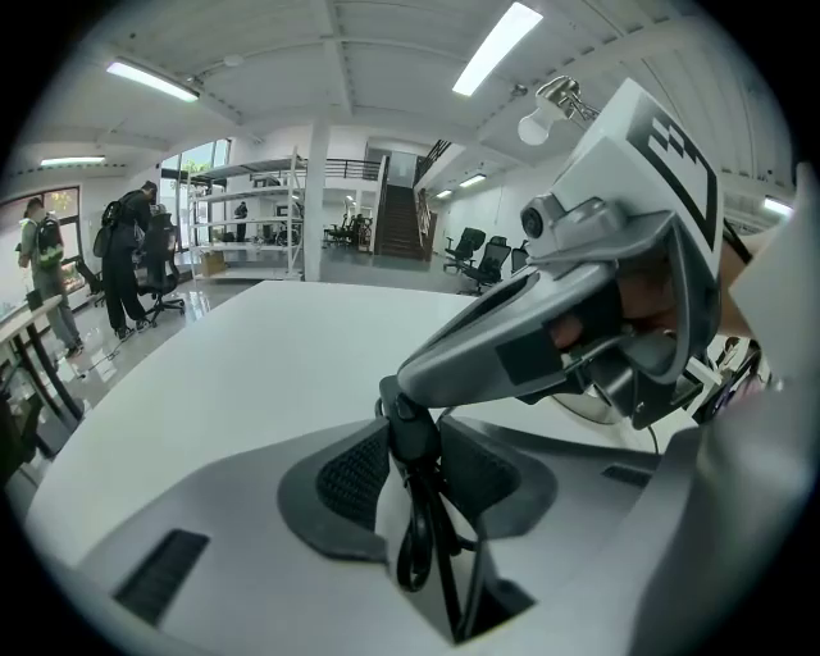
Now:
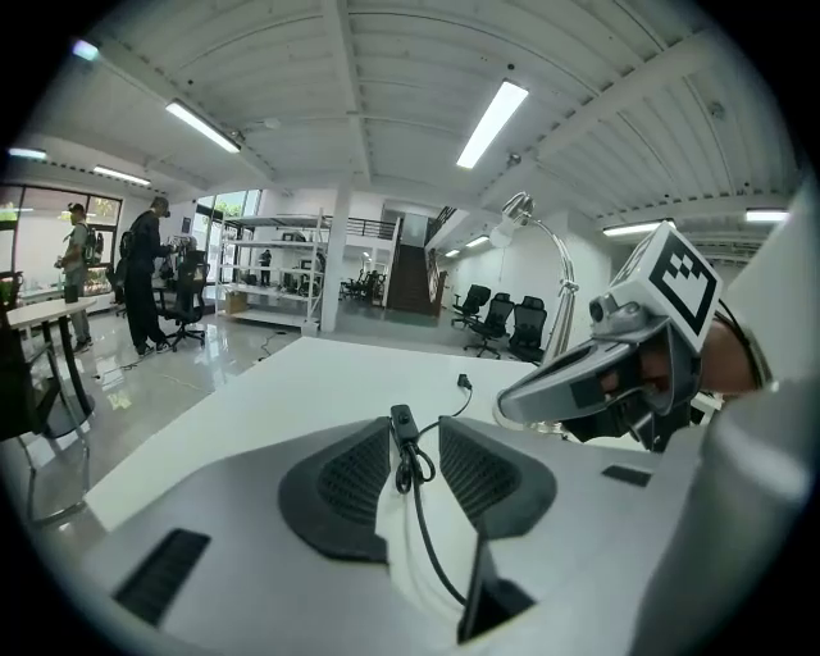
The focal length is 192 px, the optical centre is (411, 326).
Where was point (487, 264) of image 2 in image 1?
[482, 206]
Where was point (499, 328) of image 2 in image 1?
[494, 273]
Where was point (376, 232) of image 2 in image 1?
[359, 173]
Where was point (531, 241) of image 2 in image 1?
[532, 180]
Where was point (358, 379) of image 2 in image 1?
[330, 328]
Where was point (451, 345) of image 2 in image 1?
[443, 290]
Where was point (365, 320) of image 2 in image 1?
[352, 267]
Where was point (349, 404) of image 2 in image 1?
[313, 367]
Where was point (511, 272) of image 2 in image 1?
[508, 214]
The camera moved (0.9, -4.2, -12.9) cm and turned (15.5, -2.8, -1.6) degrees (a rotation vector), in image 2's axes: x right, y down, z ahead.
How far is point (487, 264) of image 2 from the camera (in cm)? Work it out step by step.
Same point in image 1: (482, 206)
Lens distortion: too large to triangulate
Estimated depth ≈ 482.2 cm
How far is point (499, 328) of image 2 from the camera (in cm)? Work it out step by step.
Same point in image 1: (494, 273)
Lens distortion: small
With the camera's turn undone = (494, 273) rotated by (-15.5, 2.8, 1.6) degrees = (503, 328)
Parallax in x = 503 − 499 = 4 px, too small to triangulate
Estimated depth ≈ 309.4 cm
